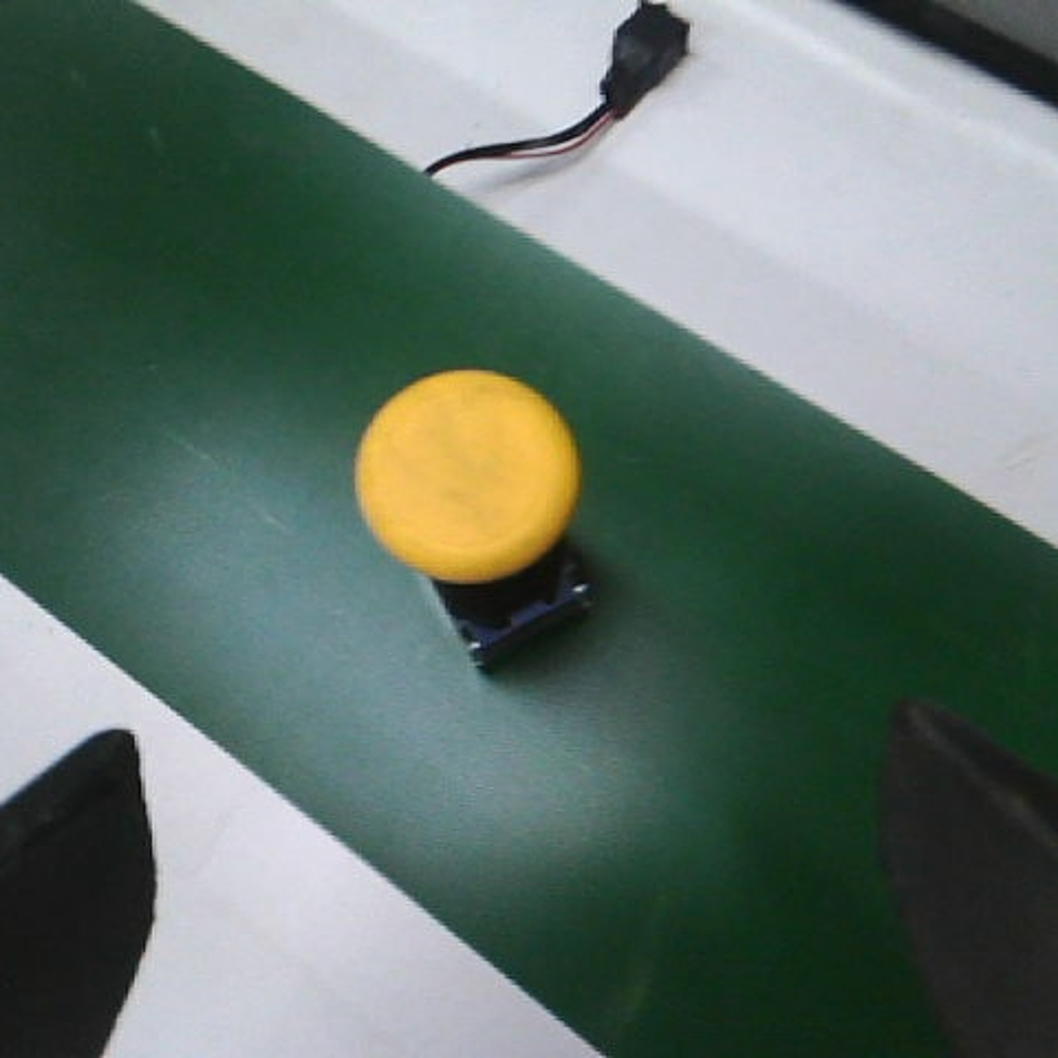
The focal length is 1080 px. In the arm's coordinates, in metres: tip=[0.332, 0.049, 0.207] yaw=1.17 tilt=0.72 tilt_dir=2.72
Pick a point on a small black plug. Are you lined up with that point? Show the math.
Small black plug: pixel (651, 42)
Spot straight below the gripper: (525, 858)
Offset right in the picture ~ 0.050 m
Offset up in the picture ~ 0.267 m
Picture right, in the arm's axes = (cos(yaw), sin(yaw)) = (cos(1.17), sin(1.17)) = (0.390, 0.921)
Picture up, in the arm's axes = (-sin(yaw), cos(yaw)) = (-0.921, 0.390)
Move = offset right * picture right + offset up * picture up = 0.050 * (0.390, 0.921) + 0.267 * (-0.921, 0.390) = (-0.226, 0.150) m
New position = tip + move = (0.332, 0.049) + (-0.226, 0.150) = (0.106, 0.199) m
Length of the move = sqrt((-0.226)**2 + 0.150**2) = 0.271 m
Lined up (within 0.02 m)? 0.271 >= 0.02, so no
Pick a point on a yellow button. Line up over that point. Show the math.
Yellow button: pixel (470, 461)
Spot straight below the gripper: (525, 858)
Offset right in the picture ~ -0.007 m
Offset up in the picture ~ 0.056 m
Picture right, in the arm's axes = (cos(yaw), sin(yaw)) = (cos(1.17), sin(1.17)) = (0.390, 0.921)
Picture up, in the arm's axes = (-sin(yaw), cos(yaw)) = (-0.921, 0.390)
Move = offset right * picture right + offset up * picture up = -0.007 * (0.390, 0.921) + 0.056 * (-0.921, 0.390) = (-0.054, 0.015) m
New position = tip + move = (0.332, 0.049) + (-0.054, 0.015) = (0.278, 0.064) m
Length of the move = sqrt((-0.054)**2 + 0.015**2) = 0.056 m
Already lined up (within 0.02 m)? 0.056 >= 0.02, so no
